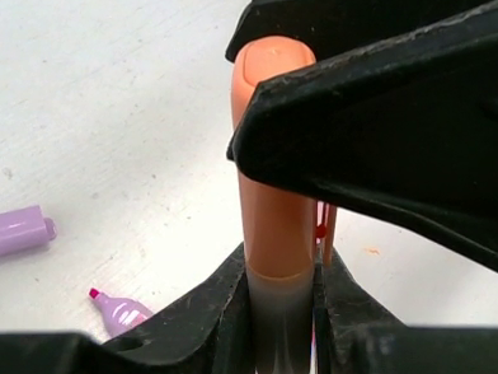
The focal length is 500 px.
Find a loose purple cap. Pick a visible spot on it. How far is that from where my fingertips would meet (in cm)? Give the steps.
Where the fingertips would meet: pixel (287, 253), depth ~ 14.9 cm
Loose purple cap: pixel (9, 232), depth ~ 28.4 cm
Forward = object depth - fingertip depth = 28.4 - 14.9 = 13.5 cm
Right of the fingertips ~ -16.4 cm
Down from the fingertips ~ 0.3 cm
Total distance = sqrt(forward**2 + right**2 + down**2) = sqrt(13.5**2 + (-16.4)**2 + 0.3**2) = 21.2 cm
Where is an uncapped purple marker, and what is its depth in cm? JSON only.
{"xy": [126, 311], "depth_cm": 29.4}
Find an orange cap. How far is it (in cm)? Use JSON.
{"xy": [277, 224], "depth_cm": 9.5}
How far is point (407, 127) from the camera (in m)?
0.070
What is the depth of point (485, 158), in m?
0.074
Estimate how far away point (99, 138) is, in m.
0.346
